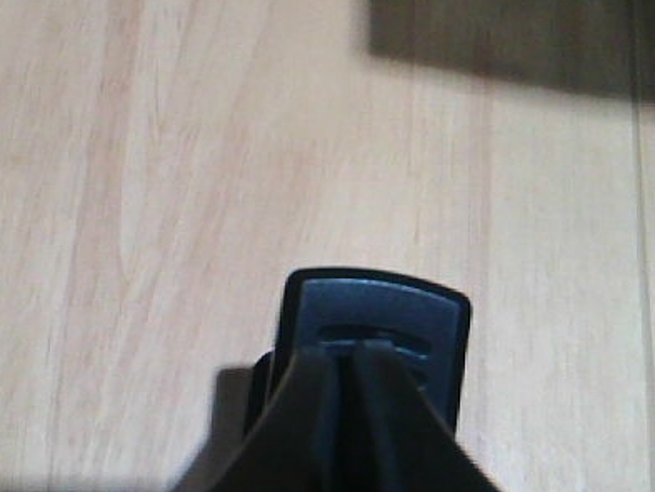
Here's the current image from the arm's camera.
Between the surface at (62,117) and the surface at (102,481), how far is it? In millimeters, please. ~100 mm.
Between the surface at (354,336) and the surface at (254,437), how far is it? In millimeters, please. ~44 mm.
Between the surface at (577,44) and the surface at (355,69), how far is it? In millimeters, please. ~75 mm.
